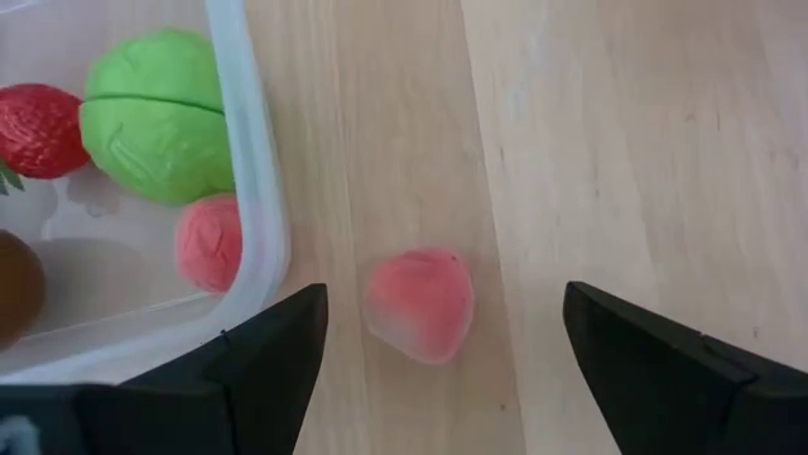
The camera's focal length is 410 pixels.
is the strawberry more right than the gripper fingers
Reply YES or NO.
NO.
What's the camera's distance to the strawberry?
12.7 cm.
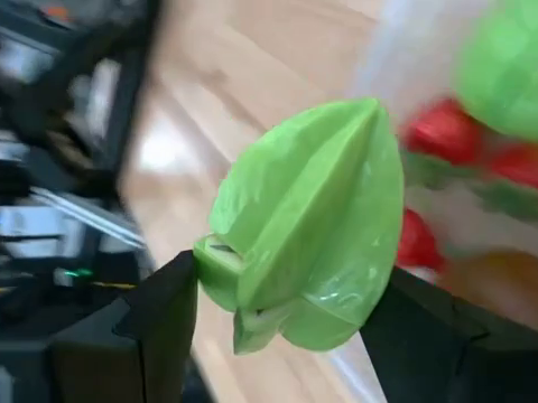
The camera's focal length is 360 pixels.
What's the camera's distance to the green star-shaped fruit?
7.9 cm.
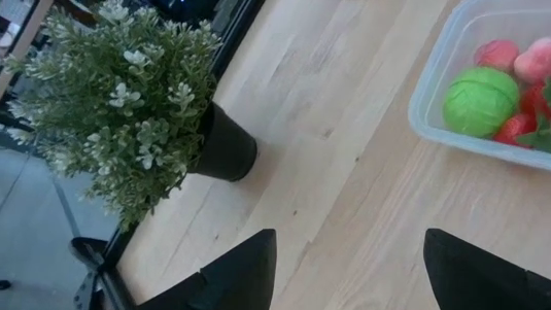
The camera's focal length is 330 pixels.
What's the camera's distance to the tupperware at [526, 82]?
24.1 cm.
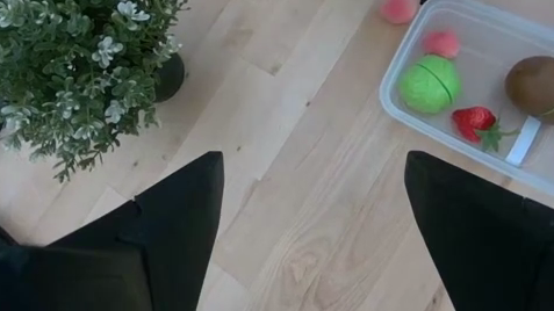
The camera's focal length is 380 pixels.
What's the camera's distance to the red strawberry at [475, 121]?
32.4 cm.
